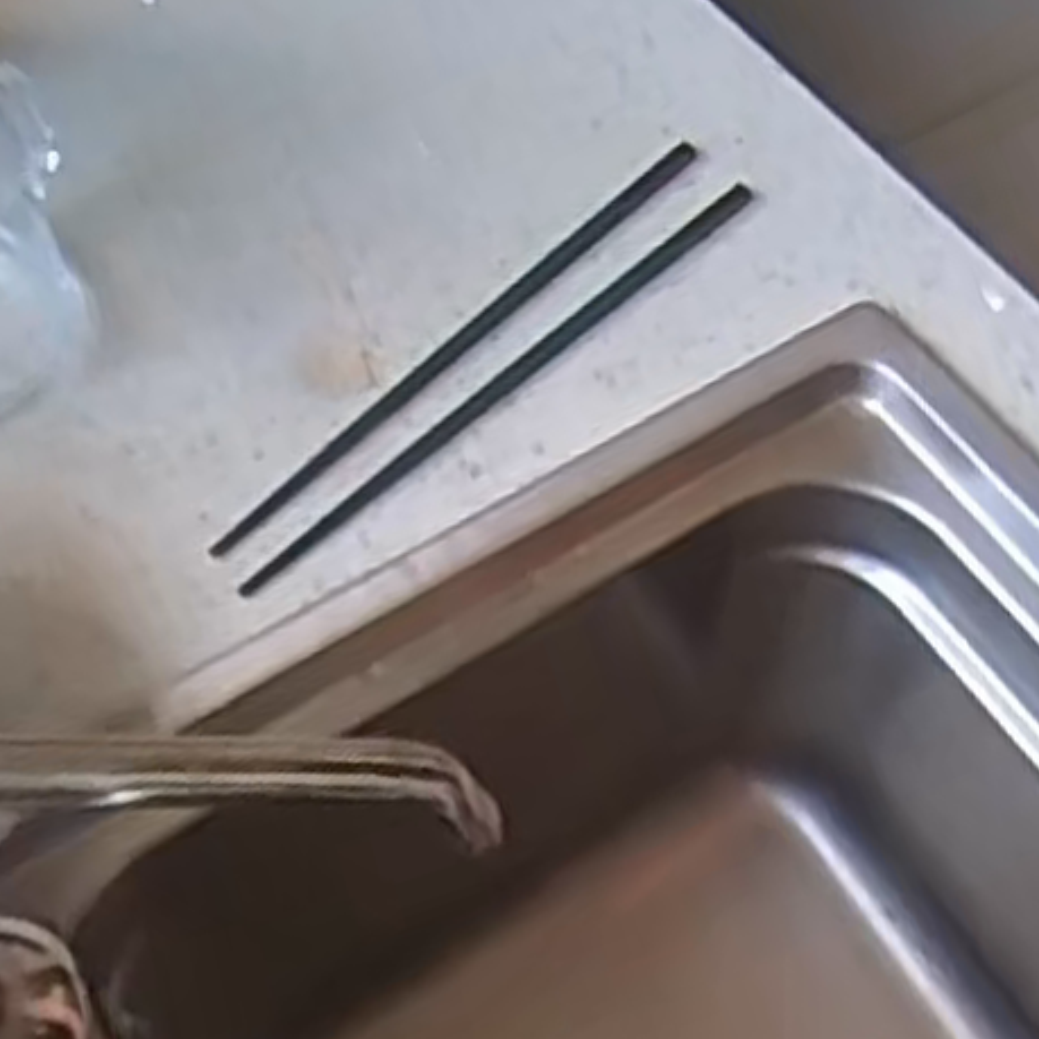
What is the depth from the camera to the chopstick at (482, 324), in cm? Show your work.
Opposite edges: (210, 556), (694, 146)
Actual size across the view: about 22.6 cm
Size in the image = sqrt((694 - 210)^2 + (556 - 146)^2) = 634 px
Focal length: about 1690 px
Depth = focal length * actual size / size in the image = 1690 * 22.6 / 634 = 60.2 cm
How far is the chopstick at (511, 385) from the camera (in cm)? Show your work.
Opposite edges: (238, 594), (752, 186)
Actual size across the view: about 22.9 cm
Size in the image = sqrt((752 - 238)^2 + (594 - 186)^2) = 656 px
Depth = focal length * actual size / size in the image = 1690 * 22.9 / 656 = 59.0 cm
